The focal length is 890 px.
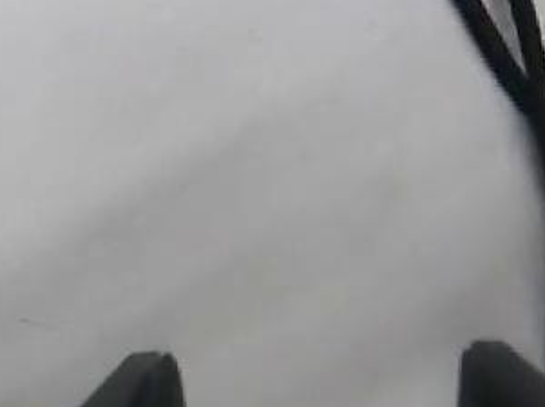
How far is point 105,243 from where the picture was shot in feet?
0.840

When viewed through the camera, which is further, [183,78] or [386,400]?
[386,400]

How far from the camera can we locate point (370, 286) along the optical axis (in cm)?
26.9

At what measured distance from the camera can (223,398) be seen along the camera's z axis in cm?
26.8

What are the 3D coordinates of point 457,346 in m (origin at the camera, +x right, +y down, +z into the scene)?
(0.058, 0.045, 0.276)

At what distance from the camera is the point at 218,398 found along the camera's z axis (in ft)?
0.877

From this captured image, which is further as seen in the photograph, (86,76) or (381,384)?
(381,384)

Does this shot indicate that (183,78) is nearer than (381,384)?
Yes

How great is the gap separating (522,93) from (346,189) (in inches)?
2.38

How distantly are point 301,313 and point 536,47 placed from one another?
0.347 feet

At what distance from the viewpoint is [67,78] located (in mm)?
248

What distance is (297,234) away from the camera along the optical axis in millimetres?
263

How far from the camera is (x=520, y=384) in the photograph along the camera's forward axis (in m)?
0.100

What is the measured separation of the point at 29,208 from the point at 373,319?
0.347 feet

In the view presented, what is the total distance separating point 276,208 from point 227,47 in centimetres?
4.8

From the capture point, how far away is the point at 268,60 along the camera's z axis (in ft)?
0.834

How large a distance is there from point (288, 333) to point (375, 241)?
0.038m

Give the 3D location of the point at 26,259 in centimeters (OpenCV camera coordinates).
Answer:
(-6.9, 1.6, 25.4)

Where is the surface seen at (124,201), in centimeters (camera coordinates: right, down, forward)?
(-4.2, 0.0, 25.5)

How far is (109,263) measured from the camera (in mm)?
257

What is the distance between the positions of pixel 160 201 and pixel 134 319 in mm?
35
